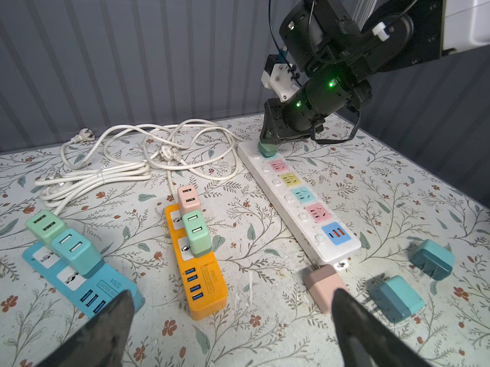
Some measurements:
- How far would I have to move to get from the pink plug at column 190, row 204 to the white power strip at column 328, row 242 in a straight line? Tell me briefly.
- Straight line: 21 centimeters.
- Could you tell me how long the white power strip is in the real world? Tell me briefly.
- Approximately 31 centimeters.
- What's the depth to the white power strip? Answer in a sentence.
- I'd estimate 30 centimeters.
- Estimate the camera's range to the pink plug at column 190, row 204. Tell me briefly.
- Roughly 28 centimeters.
